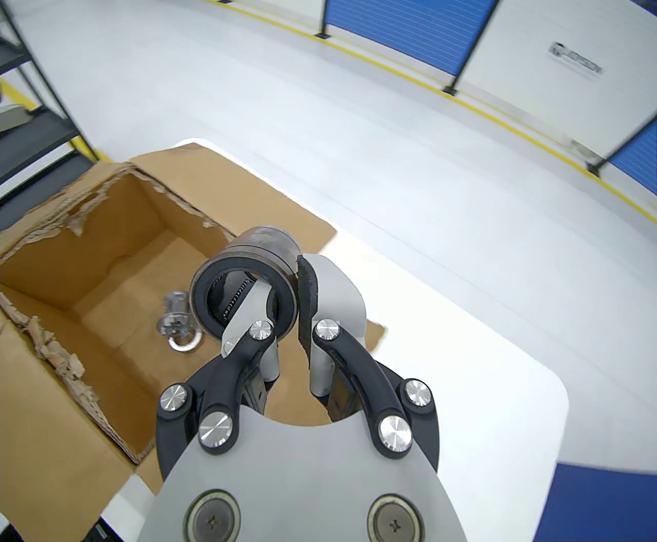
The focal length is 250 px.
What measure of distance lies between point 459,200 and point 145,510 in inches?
73.93

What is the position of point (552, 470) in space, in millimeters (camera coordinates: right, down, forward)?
(397, 347, 362)

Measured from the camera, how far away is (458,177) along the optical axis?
1.678m

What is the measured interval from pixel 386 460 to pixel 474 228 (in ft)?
5.695

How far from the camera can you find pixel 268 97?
1.815m

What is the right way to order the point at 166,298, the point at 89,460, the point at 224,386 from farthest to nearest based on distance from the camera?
the point at 166,298 > the point at 89,460 > the point at 224,386

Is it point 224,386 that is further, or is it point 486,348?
point 486,348

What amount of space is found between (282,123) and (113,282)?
162.5 cm

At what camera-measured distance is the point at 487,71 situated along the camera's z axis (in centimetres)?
196.7

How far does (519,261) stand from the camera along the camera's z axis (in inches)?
55.90

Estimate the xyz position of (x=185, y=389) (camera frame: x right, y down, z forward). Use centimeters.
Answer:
(-4.1, 3.9, 7.6)

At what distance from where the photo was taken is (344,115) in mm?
1824

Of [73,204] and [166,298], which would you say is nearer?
[73,204]

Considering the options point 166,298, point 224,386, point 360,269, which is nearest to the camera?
point 224,386

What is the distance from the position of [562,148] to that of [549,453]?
9.476 feet

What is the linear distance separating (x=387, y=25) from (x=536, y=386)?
117.55 inches

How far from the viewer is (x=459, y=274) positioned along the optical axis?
132.3cm

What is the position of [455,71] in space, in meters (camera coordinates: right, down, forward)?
(1.267, -1.775, 2.116)

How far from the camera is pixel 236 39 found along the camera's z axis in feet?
7.193

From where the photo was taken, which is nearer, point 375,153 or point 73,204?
point 73,204

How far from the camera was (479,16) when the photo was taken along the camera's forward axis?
5.683 feet

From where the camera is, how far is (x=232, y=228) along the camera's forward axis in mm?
316

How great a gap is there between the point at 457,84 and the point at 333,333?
300.2 centimetres
